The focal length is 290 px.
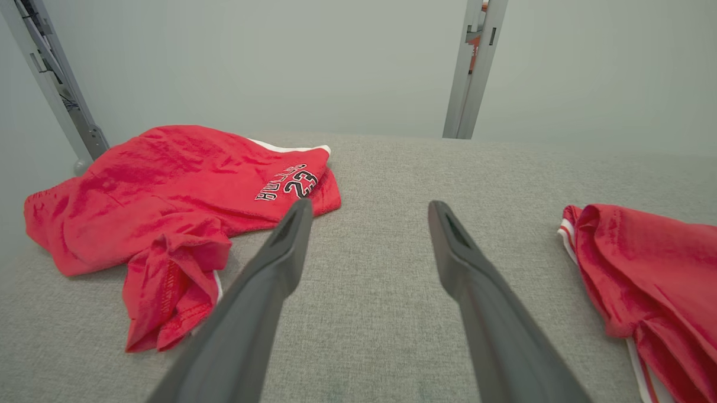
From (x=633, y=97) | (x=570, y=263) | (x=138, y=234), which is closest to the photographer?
(x=138, y=234)

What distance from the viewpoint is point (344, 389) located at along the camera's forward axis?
166 millimetres

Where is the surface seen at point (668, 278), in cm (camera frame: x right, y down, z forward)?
(21.4, 5.3, 18.9)

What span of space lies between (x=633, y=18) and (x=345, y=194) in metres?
0.750

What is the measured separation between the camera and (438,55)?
2.095 ft

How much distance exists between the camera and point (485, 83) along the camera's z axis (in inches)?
26.21

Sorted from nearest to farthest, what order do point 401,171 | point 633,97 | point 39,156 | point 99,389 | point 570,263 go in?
point 99,389 → point 570,263 → point 401,171 → point 39,156 → point 633,97

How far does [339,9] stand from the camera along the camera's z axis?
597 millimetres

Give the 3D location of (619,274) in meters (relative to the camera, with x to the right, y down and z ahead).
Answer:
(0.179, 0.050, 0.192)

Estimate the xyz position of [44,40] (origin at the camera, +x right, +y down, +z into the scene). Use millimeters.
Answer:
(-779, -400, 652)

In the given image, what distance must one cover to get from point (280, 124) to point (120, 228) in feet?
1.931

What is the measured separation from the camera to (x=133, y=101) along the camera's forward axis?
74.7 cm

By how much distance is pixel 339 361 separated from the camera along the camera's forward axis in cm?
17.6

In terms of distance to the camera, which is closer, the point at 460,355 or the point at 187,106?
the point at 460,355

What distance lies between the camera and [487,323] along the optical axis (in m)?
0.066

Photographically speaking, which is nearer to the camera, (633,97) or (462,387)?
(462,387)

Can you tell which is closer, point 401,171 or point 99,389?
point 99,389

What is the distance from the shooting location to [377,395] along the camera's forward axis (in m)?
0.164

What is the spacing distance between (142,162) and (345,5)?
51.9 cm

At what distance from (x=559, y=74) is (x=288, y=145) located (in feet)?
2.108

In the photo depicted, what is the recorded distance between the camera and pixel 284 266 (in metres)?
0.080

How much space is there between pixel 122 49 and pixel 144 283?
79.4 cm

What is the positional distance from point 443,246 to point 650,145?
98.5 centimetres
